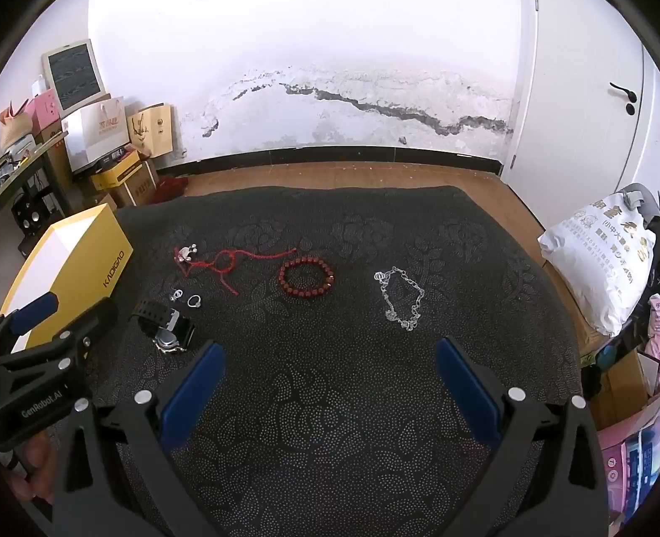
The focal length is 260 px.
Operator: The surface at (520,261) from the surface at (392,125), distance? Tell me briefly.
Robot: About 134.3 cm, straight-line.
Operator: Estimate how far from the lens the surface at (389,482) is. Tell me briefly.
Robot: I'd estimate 15.7 cm.
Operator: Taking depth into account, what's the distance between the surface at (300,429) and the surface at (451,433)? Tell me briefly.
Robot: About 14.0 cm apart.
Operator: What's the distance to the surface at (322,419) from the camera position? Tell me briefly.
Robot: Around 20.2 cm.
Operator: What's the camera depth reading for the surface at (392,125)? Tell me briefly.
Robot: It's 135.6 cm away.
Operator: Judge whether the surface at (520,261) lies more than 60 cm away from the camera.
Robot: nope
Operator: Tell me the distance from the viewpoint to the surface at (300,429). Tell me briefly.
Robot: Maybe 19.5 cm.
